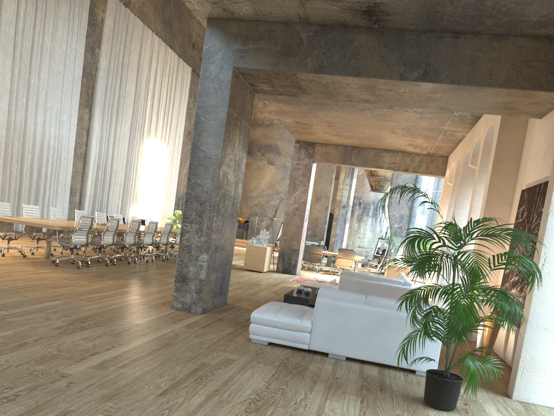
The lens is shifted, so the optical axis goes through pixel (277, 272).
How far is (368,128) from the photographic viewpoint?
1095cm

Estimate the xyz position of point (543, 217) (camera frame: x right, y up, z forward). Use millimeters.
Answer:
(2537, 521, 4517)

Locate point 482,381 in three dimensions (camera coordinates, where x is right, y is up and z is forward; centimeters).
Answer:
(219, -117, 508)

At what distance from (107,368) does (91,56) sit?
16.2 m

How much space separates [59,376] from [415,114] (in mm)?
8120

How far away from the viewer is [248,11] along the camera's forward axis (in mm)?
5789

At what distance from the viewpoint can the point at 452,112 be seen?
878 cm

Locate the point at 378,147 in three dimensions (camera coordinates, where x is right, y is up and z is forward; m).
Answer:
(2.77, 3.40, 12.90)

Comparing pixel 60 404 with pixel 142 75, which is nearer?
pixel 60 404

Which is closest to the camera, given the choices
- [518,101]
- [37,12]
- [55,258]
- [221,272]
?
[518,101]

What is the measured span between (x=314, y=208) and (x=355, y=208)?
6.66 meters

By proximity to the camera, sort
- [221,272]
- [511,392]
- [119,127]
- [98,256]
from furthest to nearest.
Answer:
[119,127], [98,256], [221,272], [511,392]

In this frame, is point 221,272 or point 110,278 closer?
point 221,272

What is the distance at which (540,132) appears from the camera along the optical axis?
251 inches

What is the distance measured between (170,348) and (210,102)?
338 centimetres

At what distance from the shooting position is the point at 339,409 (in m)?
3.65

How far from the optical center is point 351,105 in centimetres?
924

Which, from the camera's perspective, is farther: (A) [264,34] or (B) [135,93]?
(B) [135,93]

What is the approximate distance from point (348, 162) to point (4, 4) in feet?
33.1

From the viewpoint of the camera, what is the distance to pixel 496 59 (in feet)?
18.0

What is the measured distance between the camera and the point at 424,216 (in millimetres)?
48777

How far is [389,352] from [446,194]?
920 cm

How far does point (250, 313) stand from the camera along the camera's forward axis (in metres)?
6.99
